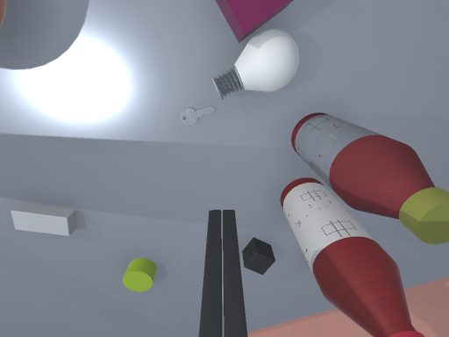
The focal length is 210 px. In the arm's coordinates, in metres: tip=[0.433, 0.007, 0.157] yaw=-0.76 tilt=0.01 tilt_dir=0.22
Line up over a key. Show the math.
Key: pixel (195, 114)
Spot straight below the gripper: (220, 143)
Gap right in the picture ≈ -0.029 m
Gap up in the picture ≈ 0.038 m
Picture right, in the arm's axes = (cos(yaw), sin(yaw)) = (cos(-0.76), sin(-0.76)) = (0.725, -0.689)
Picture up, in the arm's axes = (-sin(yaw), cos(yaw)) = (0.689, 0.725)
Move = gap right × picture right + gap up × picture up = -0.029 × (0.725, -0.689) + 0.038 × (0.689, 0.725) = (0.005, 0.048) m
Goal = tip + move = (0.433, 0.007) + (0.005, 0.048) = (0.438, 0.055) m
Distance to move = √(0.005² + 0.048²) = 0.048 m
Lined up to begin with (within 0.02 m)? 0.048 ≥ 0.02, so no
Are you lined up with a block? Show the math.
Block: pixel (258, 256)
Spot straight below the gripper: (220, 143)
Gap right in the picture ≈ 0.055 m
Gap up in the picture ≈ -0.161 m
Picture right, in the arm's axes = (cos(yaw), sin(yaw)) = (cos(-0.76), sin(-0.76)) = (0.725, -0.689)
Picture up, in the arm's axes = (-sin(yaw), cos(yaw)) = (0.689, 0.725)
Move = gap right × picture right + gap up × picture up = 0.055 × (0.725, -0.689) + (-0.161) × (0.689, 0.725) = (-0.071, -0.155) m
Goal = tip + move = (0.433, 0.007) + (-0.071, -0.155) = (0.362, -0.148) m
Distance to move = √((-0.071)² + (-0.155)²) = 0.170 m
Lined up (within 0.02 m)? 0.170 ≥ 0.02, so no
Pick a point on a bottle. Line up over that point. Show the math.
Bottle: pixel (374, 174)
Spot straight below the gripper: (220, 143)
Gap right in the picture ≈ 0.103 m
Gap up in the picture ≈ 0.021 m, after correcting for the viewing angle (in raw pixels, the point is below the landing spot)
Picture right, in the arm's axes = (cos(yaw), sin(yaw)) = (cos(-0.76), sin(-0.76)) = (0.725, -0.689)
Picture up, in the arm's axes = (-sin(yaw), cos(yaw)) = (0.689, 0.725)
Move = gap right × picture right + gap up × picture up = 0.103 × (0.725, -0.689) + 0.021 × (0.689, 0.725) = (0.089, -0.056) m
Goal = tip + move = (0.433, 0.007) + (0.089, -0.056) = (0.522, -0.049) m
Distance to move = √(0.089² + (-0.056)²) = 0.105 m
Lined up to begin with (within 0.02 m)? 0.105 ≥ 0.02, so no
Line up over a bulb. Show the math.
Bulb: pixel (261, 64)
Spot straight below the gripper: (220, 143)
Gap right in the picture ≈ 0.038 m
Gap up in the picture ≈ 0.090 m
Picture right, in the arm's axes = (cos(yaw), sin(yaw)) = (cos(-0.76), sin(-0.76)) = (0.725, -0.689)
Picture up, in the arm's axes = (-sin(yaw), cos(yaw)) = (0.689, 0.725)
Move = gap right × picture right + gap up × picture up = 0.038 × (0.725, -0.689) + 0.090 × (0.689, 0.725) = (0.090, 0.039) m
Goal = tip + move = (0.433, 0.007) + (0.090, 0.039) = (0.523, 0.046) m
Distance to move = √(0.090² + 0.039²) = 0.098 m
Lined up to begin with (within 0.02 m)? 0.098 ≥ 0.02, so no
